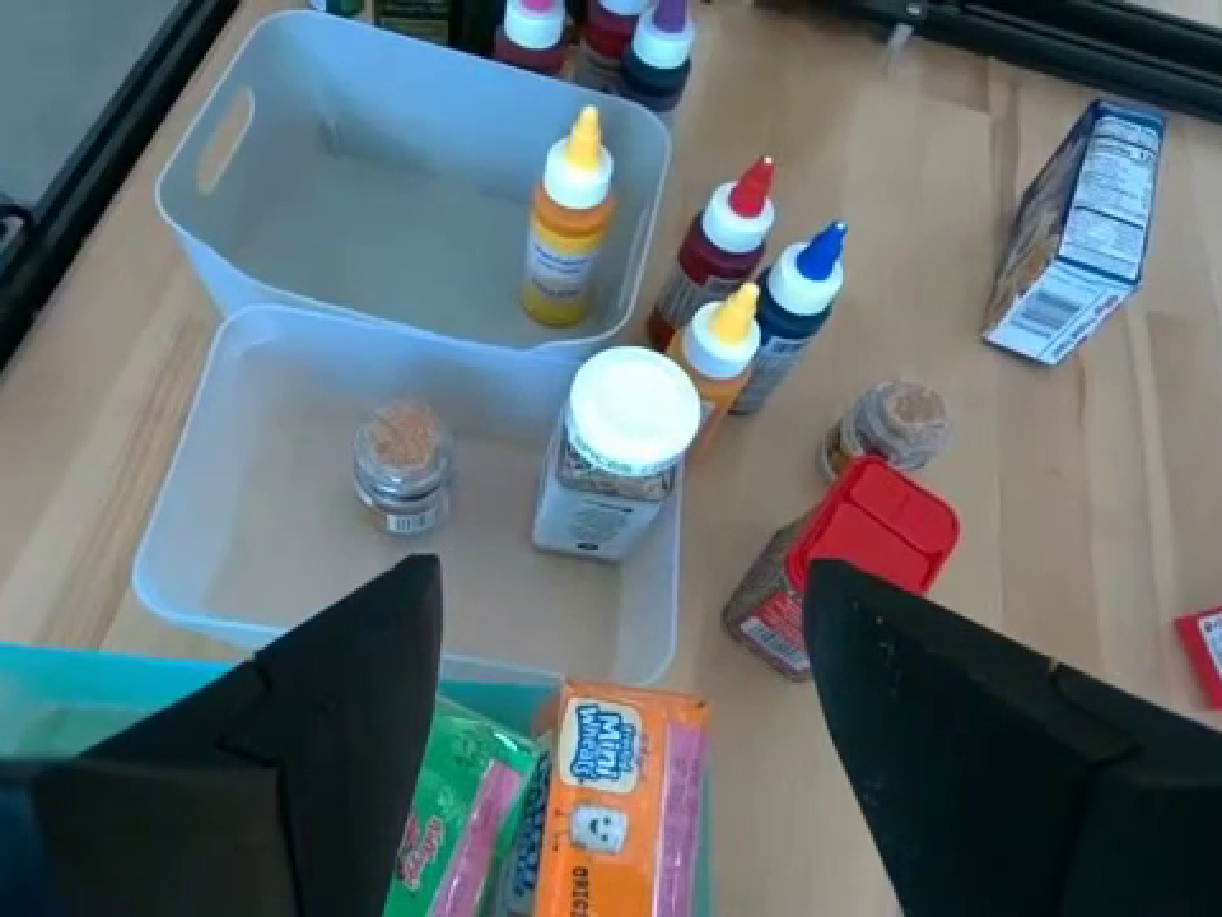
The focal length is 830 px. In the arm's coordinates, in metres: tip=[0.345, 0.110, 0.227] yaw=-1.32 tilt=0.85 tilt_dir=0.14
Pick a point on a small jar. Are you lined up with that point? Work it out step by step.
Small jar: at (400, 436)
Going straight down, the gripper lands at: (539, 733)
Error right in the picture ≈ -0.047 m
Error up in the picture ≈ 0.115 m
Picture right, in the arm's axes = (cos(yaw), sin(yaw)) = (cos(-1.32), sin(-1.32)) = (0.248, -0.969)
Picture up, in the arm's axes = (-sin(yaw), cos(yaw)) = (0.969, 0.248)
Move = error right × picture right + error up × picture up = -0.047 × (0.248, -0.969) + 0.115 × (0.969, 0.248) = (0.100, 0.074) m
Goal = tip + move = (0.345, 0.110) + (0.100, 0.074) = (0.445, 0.184) m
Length of the move = √(0.100² + 0.074²) = 0.124 m
Lined up (within 0.02 m)? 0.124 ≥ 0.02, so no
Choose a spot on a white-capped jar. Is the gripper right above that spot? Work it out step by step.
White-capped jar: at (627, 429)
Going straight down, the gripper lands at: (539, 733)
Error right in the picture ≈ 0.029 m
Error up in the picture ≈ 0.099 m
Picture right, in the arm's axes = (cos(yaw), sin(yaw)) = (cos(-1.32), sin(-1.32)) = (0.248, -0.969)
Picture up, in the arm's axes = (-sin(yaw), cos(yaw)) = (0.969, 0.248)
Move = error right × picture right + error up × picture up = 0.029 × (0.248, -0.969) + 0.099 × (0.969, 0.248) = (0.103, -0.004) m
Goal = tip + move = (0.345, 0.110) + (0.103, -0.004) = (0.448, 0.106) m
Length of the move = √(0.103² + (-0.004)²) = 0.103 m
Lined up (within 0.02 m)? 0.103 ≥ 0.02, so no
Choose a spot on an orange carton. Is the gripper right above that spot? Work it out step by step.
Orange carton: at (627, 734)
Going straight down, the gripper lands at: (539, 733)
Error right in the picture ≈ 0.022 m
Error up in the picture ≈ 0.000 m
Picture right, in the arm's axes = (cos(yaw), sin(yaw)) = (cos(-1.32), sin(-1.32)) = (0.248, -0.969)
Picture up, in the arm's axes = (-sin(yaw), cos(yaw)) = (0.969, 0.248)
Move = error right × picture right + error up × picture up = 0.022 × (0.248, -0.969) + 0.000 × (0.969, 0.248) = (0.005, -0.021) m
Goal = tip + move = (0.345, 0.110) + (0.005, -0.021) = (0.350, 0.089) m
Length of the move = √(0.005² + (-0.021)²) = 0.022 m
Lined up (within 0.02 m)? 0.022 ≥ 0.02, so no
